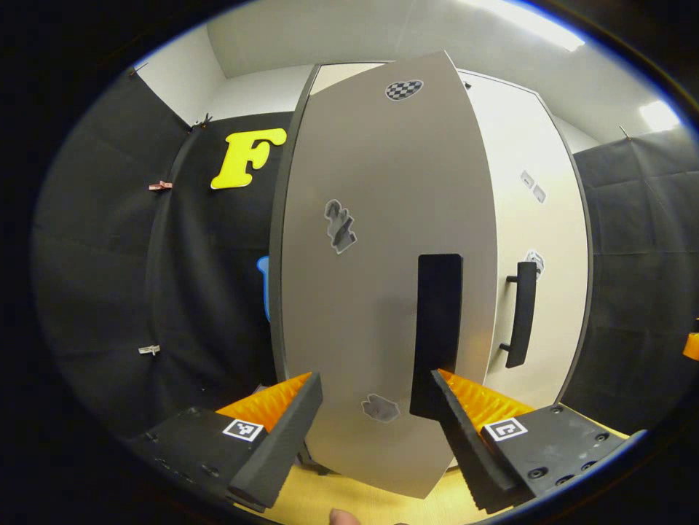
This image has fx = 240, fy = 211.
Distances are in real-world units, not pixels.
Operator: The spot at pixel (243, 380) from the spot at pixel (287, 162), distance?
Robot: Straight line: 92.4 centimeters.
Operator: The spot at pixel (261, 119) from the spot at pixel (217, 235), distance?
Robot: Straight line: 64.2 centimeters.
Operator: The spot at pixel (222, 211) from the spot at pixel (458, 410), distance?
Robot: Straight line: 96.5 centimeters.
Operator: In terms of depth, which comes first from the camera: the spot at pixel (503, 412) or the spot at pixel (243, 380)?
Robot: Should be the spot at pixel (503, 412).
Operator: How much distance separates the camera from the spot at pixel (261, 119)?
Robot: It's about 84.7 centimeters away.
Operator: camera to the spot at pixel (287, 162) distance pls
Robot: 31.7 centimeters.
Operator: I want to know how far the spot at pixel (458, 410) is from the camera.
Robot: Estimated at 8.2 centimeters.
